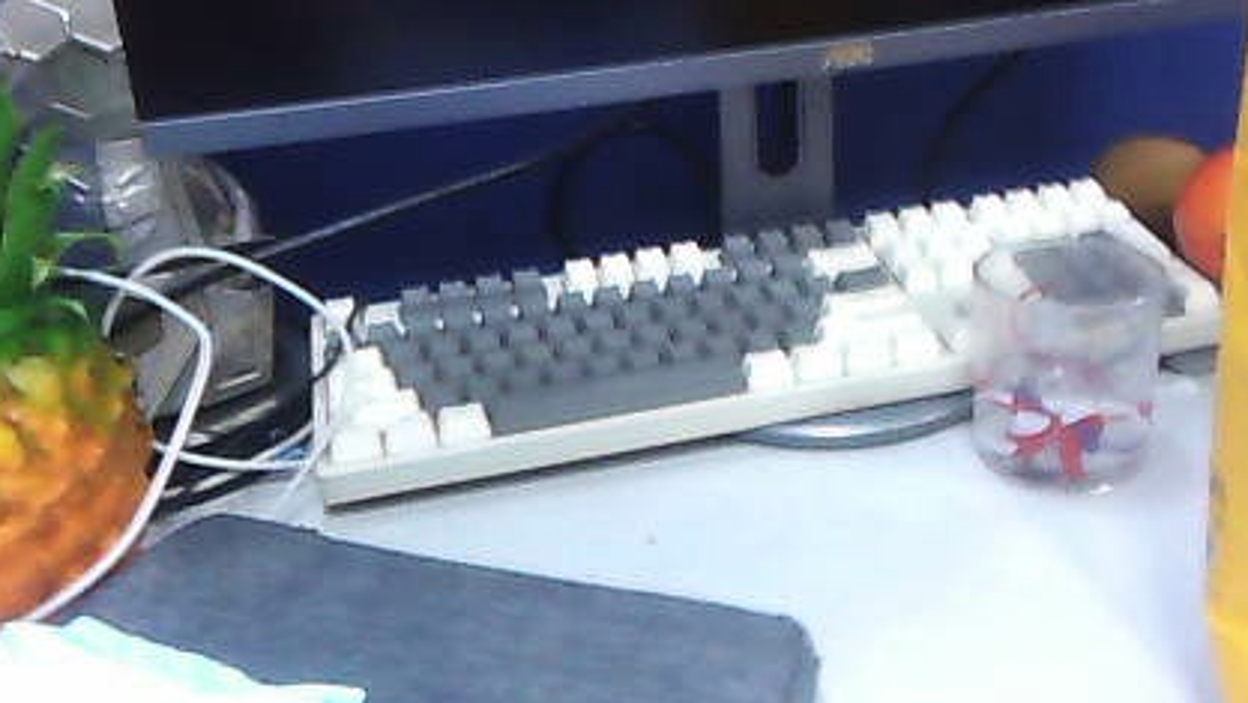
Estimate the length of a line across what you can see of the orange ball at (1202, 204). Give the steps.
Physical size ≈ 5.7 cm
Opposite edges: (1197, 266), (1206, 156)
Size in pixels = √((1206 − 1197)² + (266 − 156)²) = 110 px
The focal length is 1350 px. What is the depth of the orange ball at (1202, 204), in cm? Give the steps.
Distance = focal length × physical size / size in pixels = 1350 × 5.7 / 110 = 70.0 cm
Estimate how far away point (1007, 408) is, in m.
0.57
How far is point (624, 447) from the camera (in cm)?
60.9
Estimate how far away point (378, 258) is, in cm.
75.7
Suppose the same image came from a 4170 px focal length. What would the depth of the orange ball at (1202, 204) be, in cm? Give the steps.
Distance = focal length × physical size / size in pixels = 4170 × 5.7 / 110 = 216.1 cm
